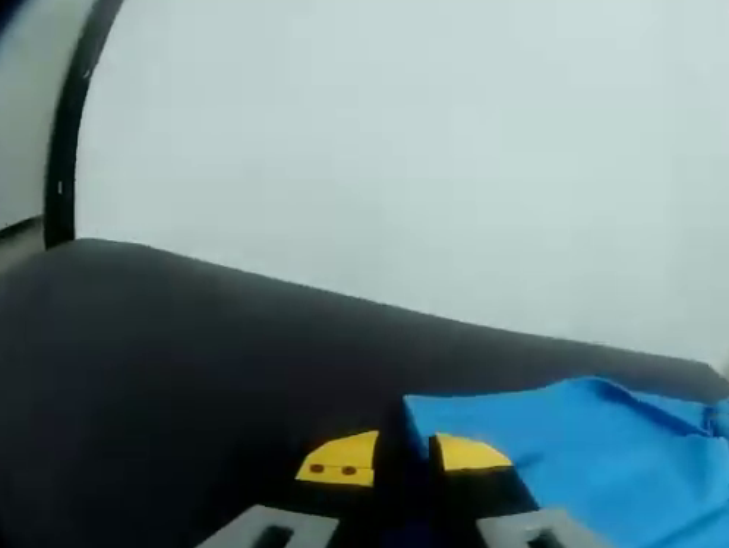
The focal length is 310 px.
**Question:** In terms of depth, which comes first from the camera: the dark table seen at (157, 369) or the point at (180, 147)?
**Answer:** The dark table seen at (157, 369)

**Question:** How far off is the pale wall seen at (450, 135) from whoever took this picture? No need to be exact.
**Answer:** About 0.28 m

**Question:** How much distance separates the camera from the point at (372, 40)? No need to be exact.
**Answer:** About 0.26 m

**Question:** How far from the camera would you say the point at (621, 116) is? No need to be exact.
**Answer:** About 0.24 m

